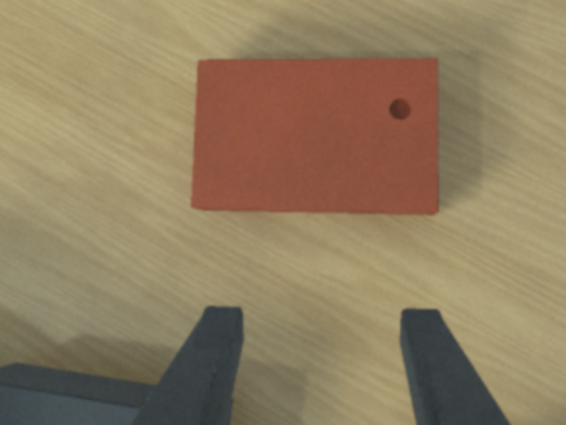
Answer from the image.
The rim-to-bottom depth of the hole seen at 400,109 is 0.4 cm.
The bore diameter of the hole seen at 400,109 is 0.8 cm.
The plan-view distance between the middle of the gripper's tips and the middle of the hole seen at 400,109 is 7.0 cm.
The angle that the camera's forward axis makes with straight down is 9 deg.
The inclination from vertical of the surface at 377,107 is 90 deg.
